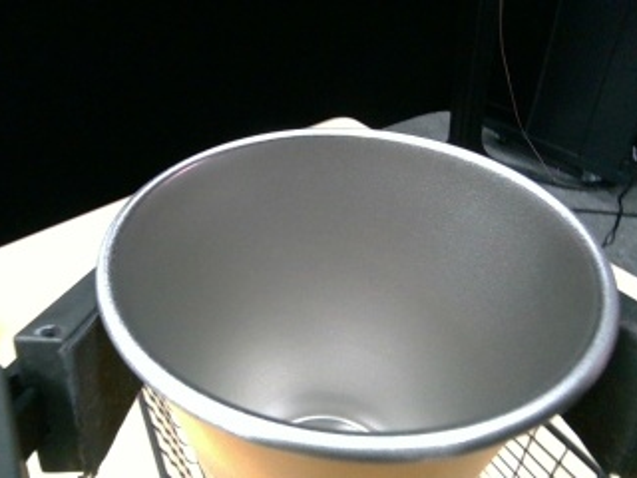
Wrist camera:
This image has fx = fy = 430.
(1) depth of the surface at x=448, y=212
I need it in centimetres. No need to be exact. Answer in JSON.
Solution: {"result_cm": 9}
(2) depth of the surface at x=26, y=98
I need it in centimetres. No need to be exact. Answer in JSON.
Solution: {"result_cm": 73}
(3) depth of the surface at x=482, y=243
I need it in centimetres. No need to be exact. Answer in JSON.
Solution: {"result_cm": 9}
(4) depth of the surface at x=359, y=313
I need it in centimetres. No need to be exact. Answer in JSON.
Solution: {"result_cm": 12}
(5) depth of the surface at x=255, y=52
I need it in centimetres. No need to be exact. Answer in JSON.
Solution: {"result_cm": 96}
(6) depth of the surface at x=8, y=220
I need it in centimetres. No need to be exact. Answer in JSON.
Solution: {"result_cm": 79}
